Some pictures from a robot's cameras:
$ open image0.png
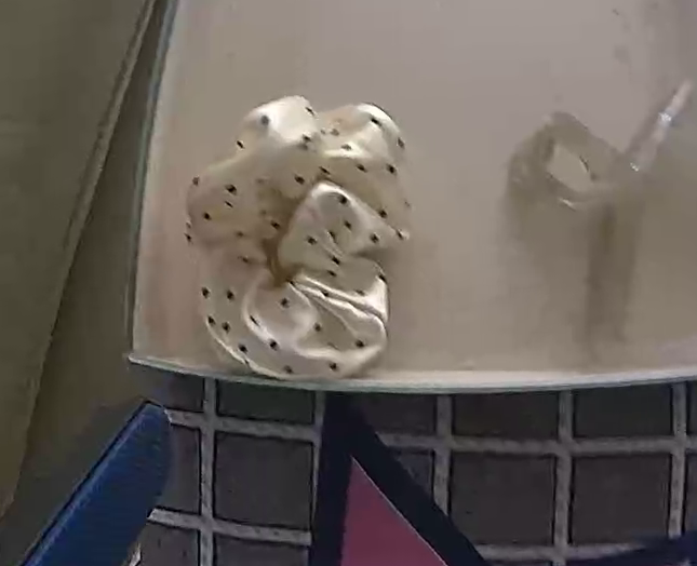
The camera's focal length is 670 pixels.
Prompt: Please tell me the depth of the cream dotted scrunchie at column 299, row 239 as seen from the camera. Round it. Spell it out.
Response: twenty-two centimetres

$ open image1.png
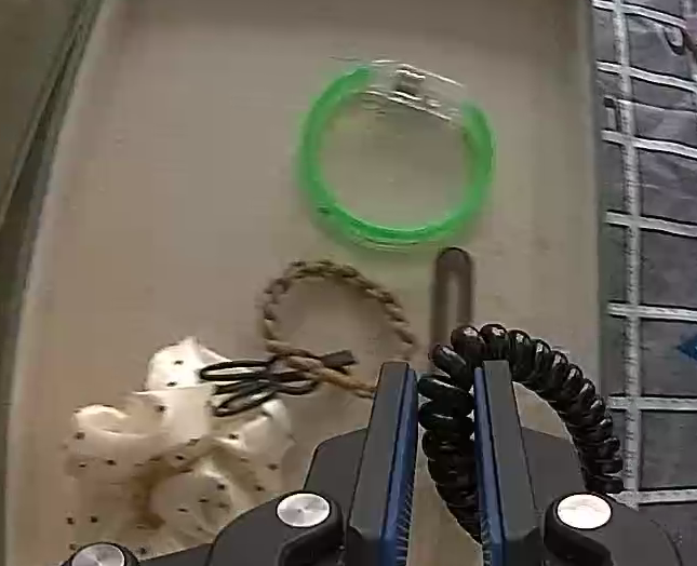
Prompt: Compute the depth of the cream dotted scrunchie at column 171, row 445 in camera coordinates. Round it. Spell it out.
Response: twenty centimetres

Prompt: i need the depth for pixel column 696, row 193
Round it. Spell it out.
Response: twenty-eight centimetres

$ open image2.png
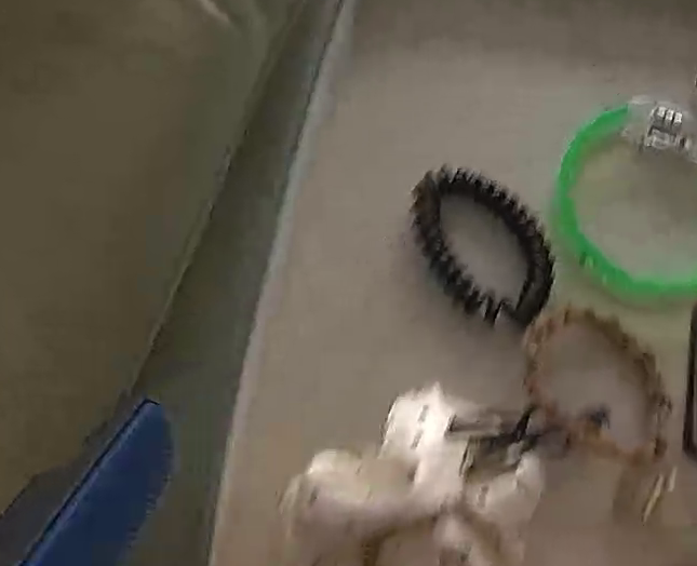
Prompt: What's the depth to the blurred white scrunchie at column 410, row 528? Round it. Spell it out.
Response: nineteen centimetres

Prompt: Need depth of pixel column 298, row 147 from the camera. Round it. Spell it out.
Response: twenty-four centimetres

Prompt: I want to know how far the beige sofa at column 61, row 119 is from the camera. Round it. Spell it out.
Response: forty-one centimetres

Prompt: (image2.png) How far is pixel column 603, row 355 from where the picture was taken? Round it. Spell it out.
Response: twenty-two centimetres

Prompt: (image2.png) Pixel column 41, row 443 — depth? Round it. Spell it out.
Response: forty centimetres

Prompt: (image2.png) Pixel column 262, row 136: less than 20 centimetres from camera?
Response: no

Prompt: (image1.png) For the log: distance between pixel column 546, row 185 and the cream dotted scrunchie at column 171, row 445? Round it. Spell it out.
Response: eighteen centimetres

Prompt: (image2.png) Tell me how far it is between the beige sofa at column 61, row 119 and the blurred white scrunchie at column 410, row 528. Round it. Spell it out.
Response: thirty-five centimetres

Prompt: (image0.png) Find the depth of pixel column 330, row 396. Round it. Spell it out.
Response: twenty-four centimetres

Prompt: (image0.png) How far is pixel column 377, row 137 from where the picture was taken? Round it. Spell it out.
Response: twenty-two centimetres

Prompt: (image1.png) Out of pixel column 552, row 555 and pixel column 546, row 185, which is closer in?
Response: pixel column 552, row 555

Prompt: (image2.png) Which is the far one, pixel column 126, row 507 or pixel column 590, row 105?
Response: pixel column 590, row 105

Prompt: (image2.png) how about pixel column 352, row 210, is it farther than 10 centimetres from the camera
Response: yes

